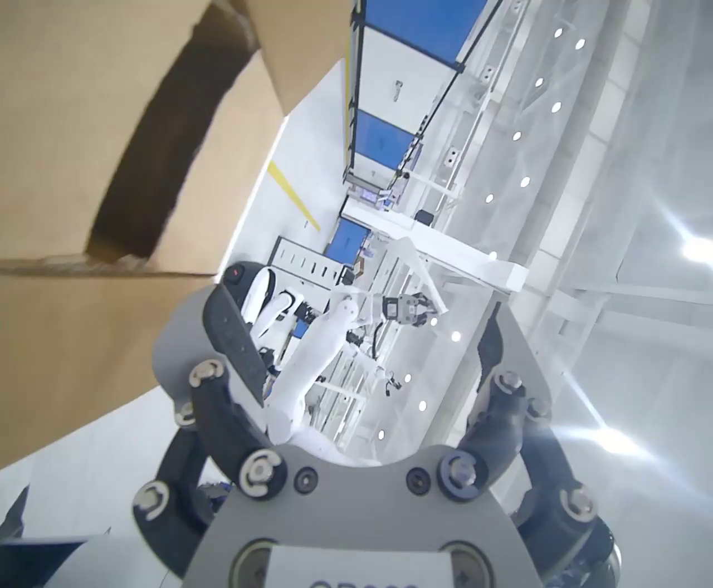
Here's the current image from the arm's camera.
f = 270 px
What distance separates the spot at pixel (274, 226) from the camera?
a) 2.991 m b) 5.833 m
a) 2.991 m
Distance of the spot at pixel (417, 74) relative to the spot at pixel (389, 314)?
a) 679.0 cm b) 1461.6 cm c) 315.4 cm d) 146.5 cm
c) 315.4 cm
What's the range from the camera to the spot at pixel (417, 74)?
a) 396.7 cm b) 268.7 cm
b) 268.7 cm
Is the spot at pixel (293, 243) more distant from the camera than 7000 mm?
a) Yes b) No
b) No
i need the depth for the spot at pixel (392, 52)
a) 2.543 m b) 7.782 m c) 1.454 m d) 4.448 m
a) 2.543 m
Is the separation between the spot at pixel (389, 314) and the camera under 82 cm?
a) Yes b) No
a) Yes
